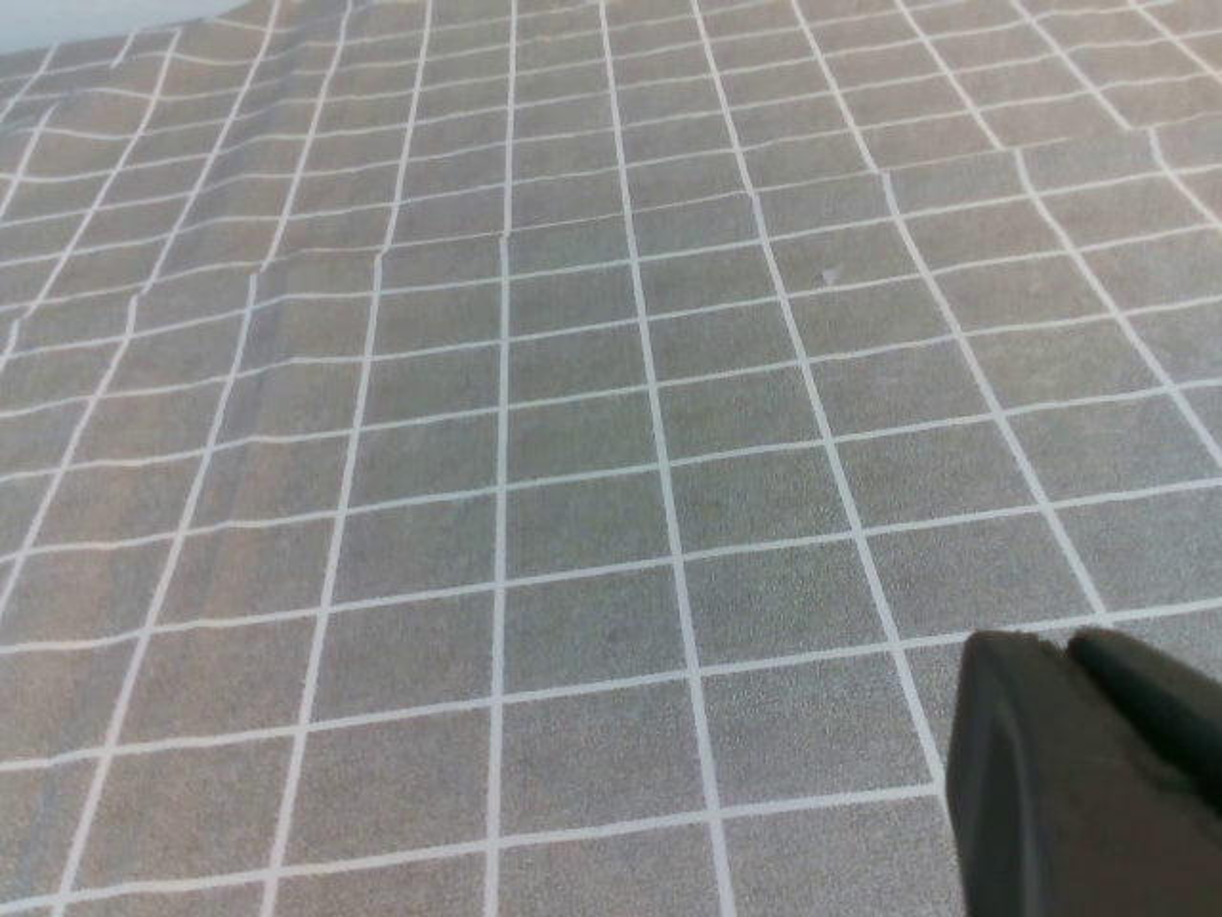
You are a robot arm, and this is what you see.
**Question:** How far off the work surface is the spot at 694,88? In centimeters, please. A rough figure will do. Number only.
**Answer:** 0

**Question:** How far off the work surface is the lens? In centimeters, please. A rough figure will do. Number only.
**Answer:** 22

